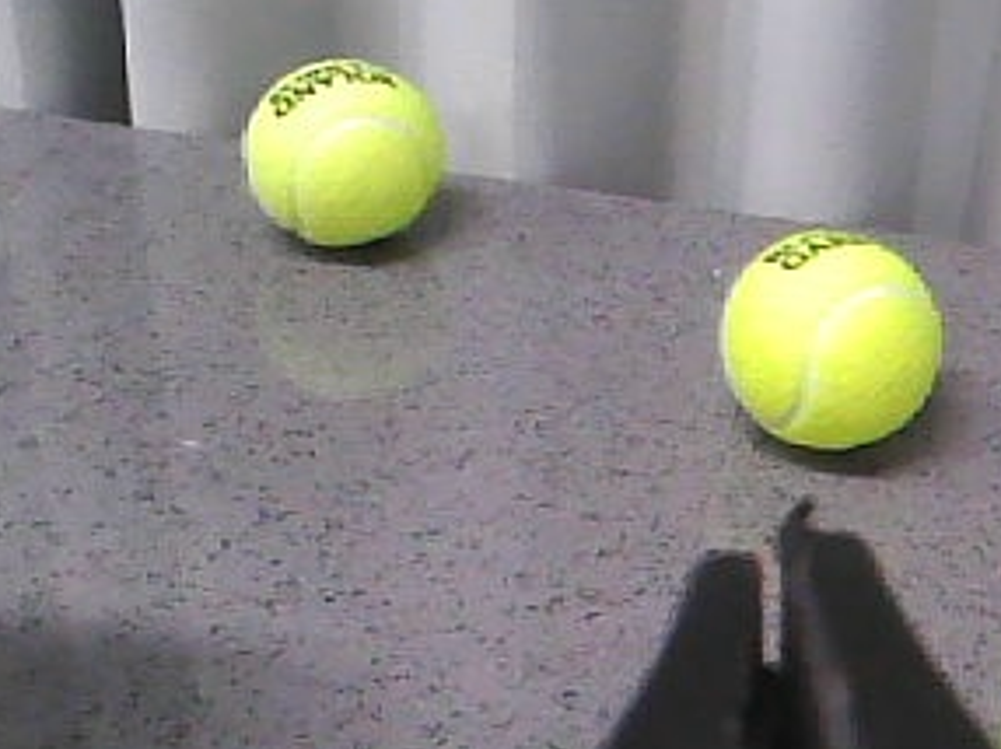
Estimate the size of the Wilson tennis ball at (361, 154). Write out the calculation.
Actual span: about 6.7 cm
Endpoints: (246, 154), (442, 154)
Span in the image = 442 - 246 = 196 px
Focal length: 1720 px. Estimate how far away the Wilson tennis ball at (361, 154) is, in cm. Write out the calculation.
Depth = focal length * actual span / span in the image = 1720 * 6.7 / 196 = 58.8 cm
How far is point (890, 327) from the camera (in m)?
0.504
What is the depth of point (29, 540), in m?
0.469
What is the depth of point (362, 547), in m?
0.476
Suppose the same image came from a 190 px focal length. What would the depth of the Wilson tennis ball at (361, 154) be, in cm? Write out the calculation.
Depth = focal length * actual span / span in the image = 190 * 6.7 / 196 = 6.5 cm
